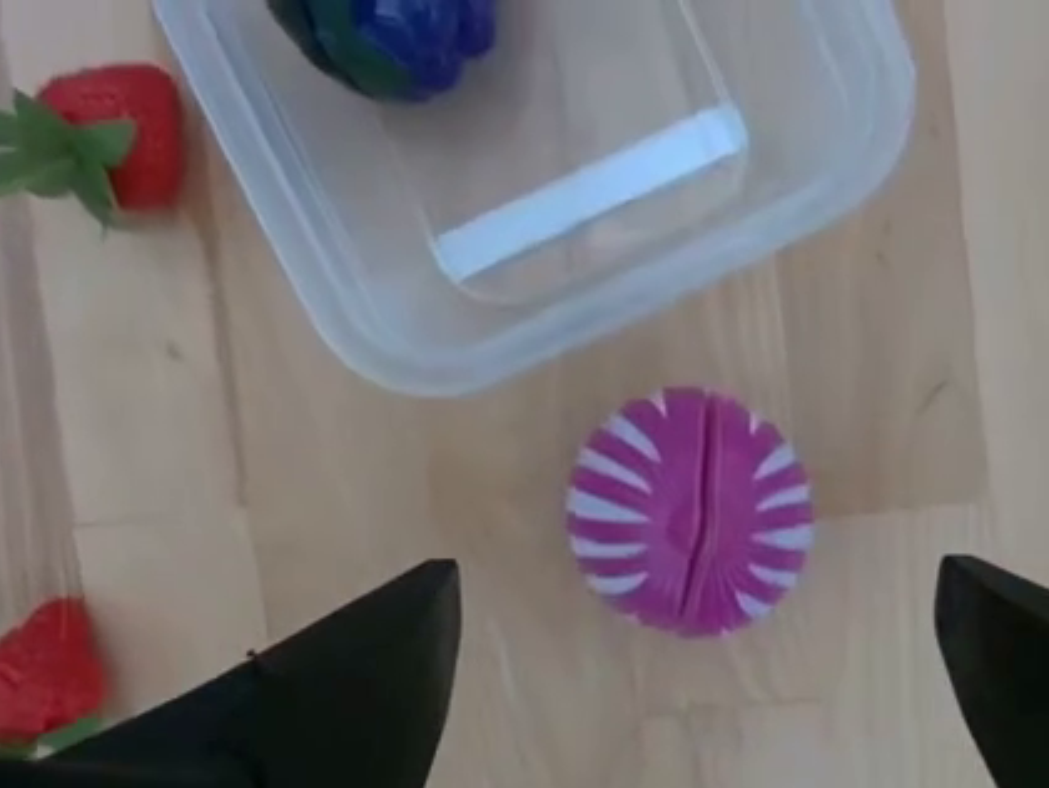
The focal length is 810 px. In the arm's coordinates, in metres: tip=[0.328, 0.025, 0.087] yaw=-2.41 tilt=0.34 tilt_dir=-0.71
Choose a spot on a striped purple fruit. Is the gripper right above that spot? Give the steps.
Striped purple fruit: pixel (688, 509)
Where the gripper would land: (684, 538)
Offset right in the picture ≈ 0.001 m
Offset up in the picture ≈ 0.006 m
Picture right, in the arm's axes = (cos(yaw), sin(yaw)) = (cos(-2.41), sin(-2.41)) = (-0.744, -0.668)
Picture up, in the arm's axes = (-sin(yaw), cos(yaw)) = (0.668, -0.744)
Move = offset right * picture right + offset up * picture up = 0.001 * (-0.744, -0.668) + 0.006 * (0.668, -0.744) = (0.003, -0.005) m
New position = tip + move = (0.328, 0.025) + (0.003, -0.005) = (0.331, 0.020) m
Length of the move = sqrt(0.003^2 + (-0.005)^2) = 0.006 m
Lined up (within 0.02 m)? 0.006 < 0.02, so yes
